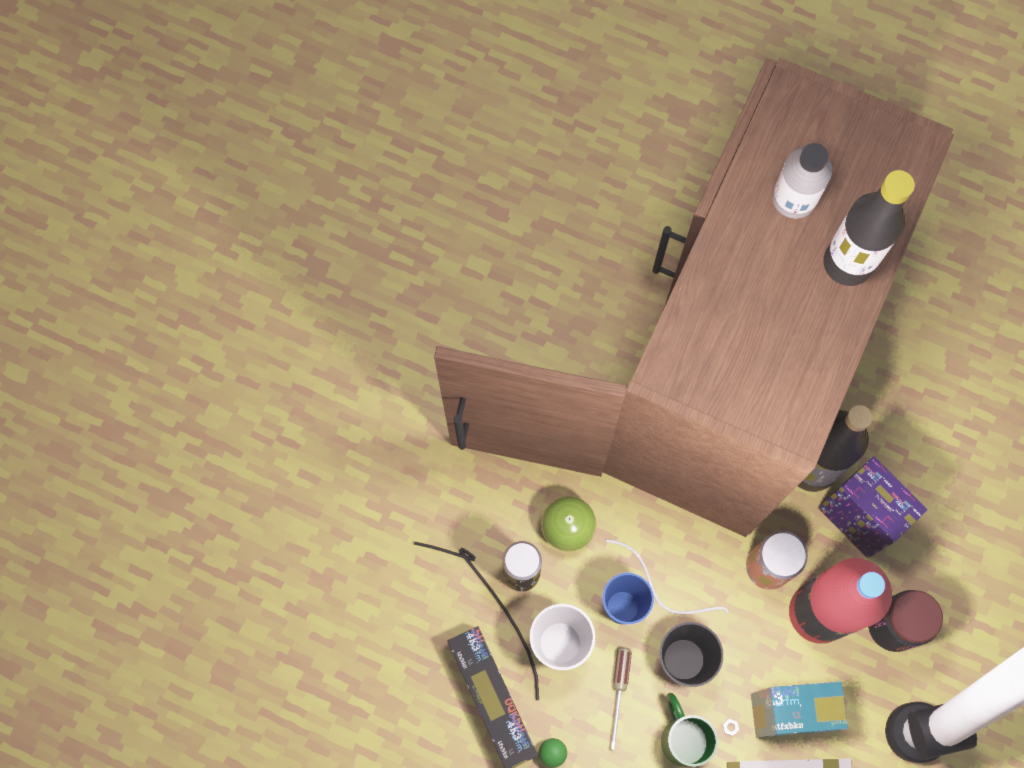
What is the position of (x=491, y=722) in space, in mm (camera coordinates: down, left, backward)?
(463, 28, -1961)

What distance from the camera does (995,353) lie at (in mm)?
2140

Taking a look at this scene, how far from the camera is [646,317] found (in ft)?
7.072

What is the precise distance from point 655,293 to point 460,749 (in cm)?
72.7

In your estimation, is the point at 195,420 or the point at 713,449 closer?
the point at 713,449

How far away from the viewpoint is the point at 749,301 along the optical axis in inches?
65.91

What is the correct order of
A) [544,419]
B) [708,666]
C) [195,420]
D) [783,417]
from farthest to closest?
1. [195,420]
2. [708,666]
3. [544,419]
4. [783,417]

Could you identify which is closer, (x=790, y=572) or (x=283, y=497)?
(x=790, y=572)

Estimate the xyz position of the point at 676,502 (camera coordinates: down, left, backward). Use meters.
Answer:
(0.170, -0.236, -2.059)

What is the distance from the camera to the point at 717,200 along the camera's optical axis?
5.601 feet

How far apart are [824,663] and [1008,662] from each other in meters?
0.516

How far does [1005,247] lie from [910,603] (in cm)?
60.8

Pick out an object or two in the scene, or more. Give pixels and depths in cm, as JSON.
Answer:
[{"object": "box", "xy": [492, 698], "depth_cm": 196.9}]

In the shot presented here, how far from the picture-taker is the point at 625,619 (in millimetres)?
2034

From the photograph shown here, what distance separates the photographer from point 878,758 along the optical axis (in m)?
1.987

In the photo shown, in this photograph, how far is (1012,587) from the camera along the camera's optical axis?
2.049 metres

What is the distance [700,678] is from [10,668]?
96.7cm

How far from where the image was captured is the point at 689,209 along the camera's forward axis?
220.1cm
